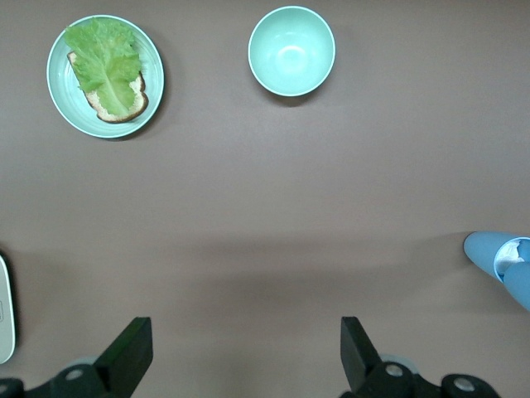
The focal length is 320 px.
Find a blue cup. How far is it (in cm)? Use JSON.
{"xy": [493, 252], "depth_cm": 47.9}
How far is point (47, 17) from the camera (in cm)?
54.8
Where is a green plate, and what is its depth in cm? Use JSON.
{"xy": [69, 99], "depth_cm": 55.0}
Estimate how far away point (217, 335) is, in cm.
60.7
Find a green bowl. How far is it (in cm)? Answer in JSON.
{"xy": [291, 45], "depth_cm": 53.0}
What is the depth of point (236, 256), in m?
0.59
